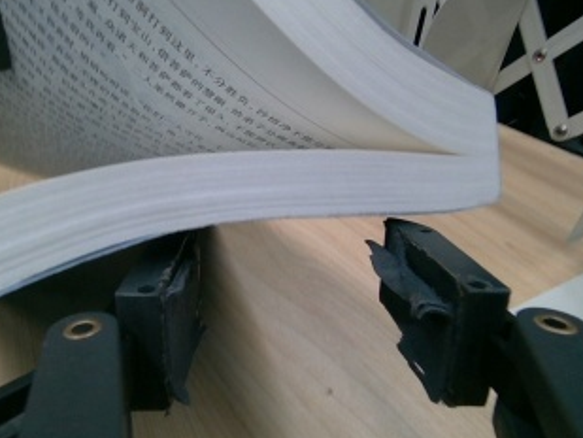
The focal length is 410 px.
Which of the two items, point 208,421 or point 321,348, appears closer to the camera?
point 208,421

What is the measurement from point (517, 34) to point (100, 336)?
37.7cm

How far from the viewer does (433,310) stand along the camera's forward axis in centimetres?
7.9

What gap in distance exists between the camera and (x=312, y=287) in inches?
10.13

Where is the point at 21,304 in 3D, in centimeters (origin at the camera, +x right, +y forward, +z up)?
(-16.1, 23.0, -5.1)

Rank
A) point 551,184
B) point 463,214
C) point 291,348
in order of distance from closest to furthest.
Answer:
point 291,348 < point 463,214 < point 551,184

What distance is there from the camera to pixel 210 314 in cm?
23.4

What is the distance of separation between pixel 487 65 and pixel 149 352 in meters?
0.35

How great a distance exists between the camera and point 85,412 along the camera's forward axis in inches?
1.87

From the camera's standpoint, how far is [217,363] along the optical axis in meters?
0.21

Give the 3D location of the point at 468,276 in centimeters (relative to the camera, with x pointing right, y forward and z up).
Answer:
(3.2, 7.6, -1.0)

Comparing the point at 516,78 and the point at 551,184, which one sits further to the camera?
the point at 551,184

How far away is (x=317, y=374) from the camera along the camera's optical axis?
21.0 cm

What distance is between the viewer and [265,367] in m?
0.21

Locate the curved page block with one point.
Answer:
(234, 184)

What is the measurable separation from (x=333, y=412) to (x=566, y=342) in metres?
0.15

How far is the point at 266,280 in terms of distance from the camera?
0.850 ft

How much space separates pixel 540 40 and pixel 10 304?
40.9 centimetres
